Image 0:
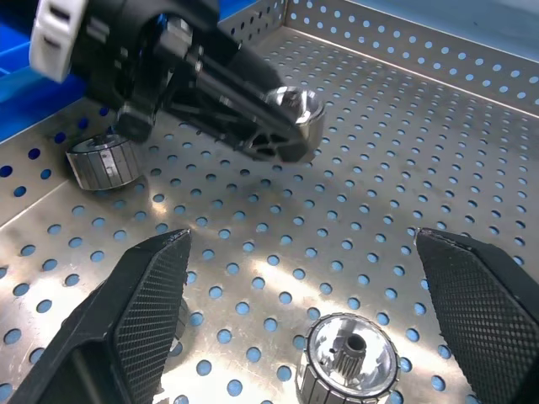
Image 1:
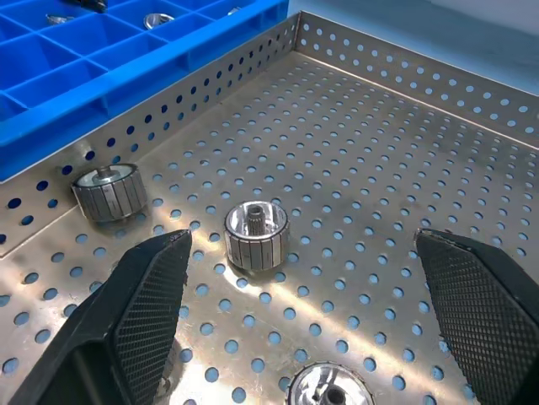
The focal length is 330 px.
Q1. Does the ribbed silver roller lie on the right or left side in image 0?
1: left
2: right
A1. 1

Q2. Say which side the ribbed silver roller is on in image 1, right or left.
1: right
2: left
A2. 2

